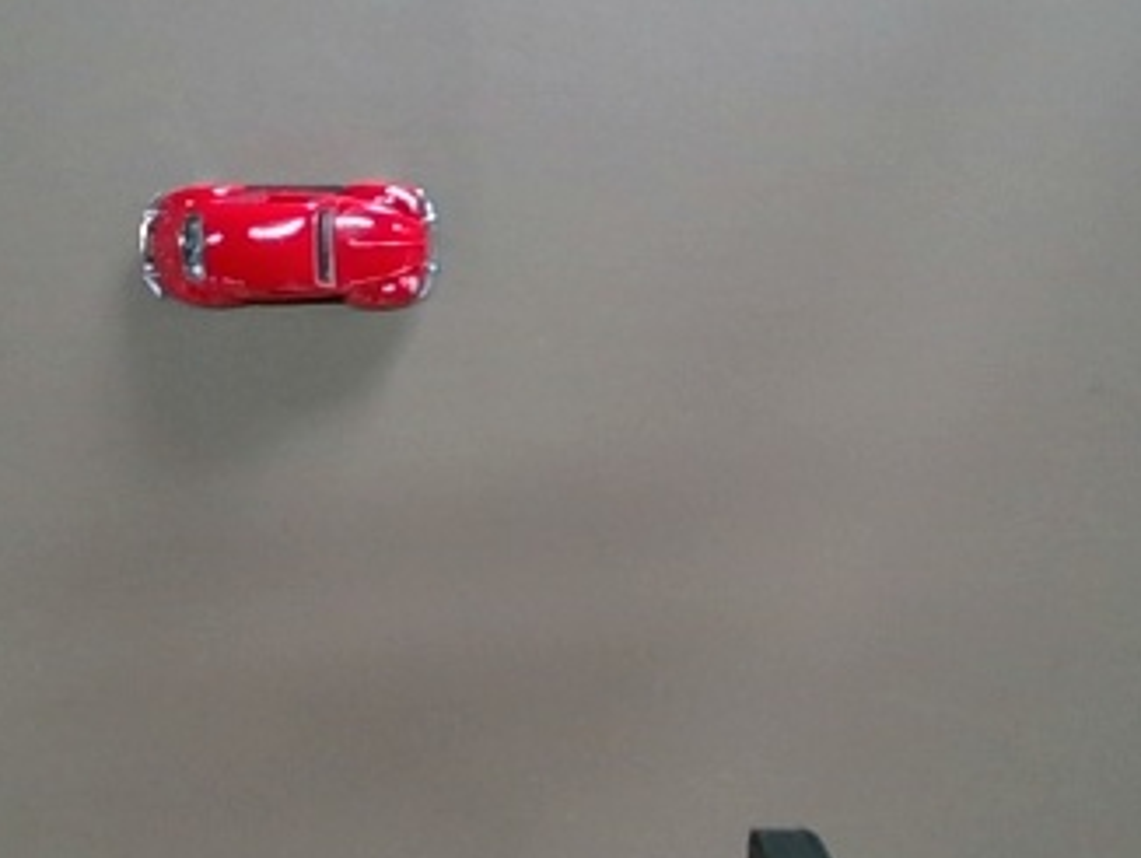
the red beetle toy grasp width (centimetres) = 4.2
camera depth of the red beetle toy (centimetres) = 49.5
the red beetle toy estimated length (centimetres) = 11.1
